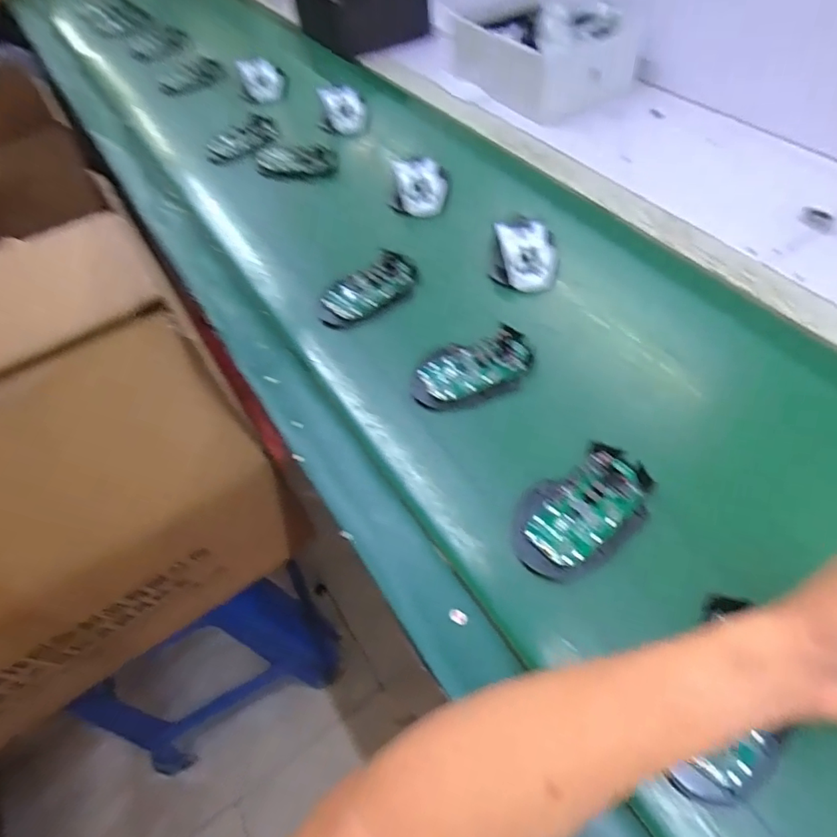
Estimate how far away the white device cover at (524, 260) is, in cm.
56.8
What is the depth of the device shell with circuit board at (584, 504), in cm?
39.6
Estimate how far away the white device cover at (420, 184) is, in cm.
65.3
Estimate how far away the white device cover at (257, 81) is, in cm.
87.2
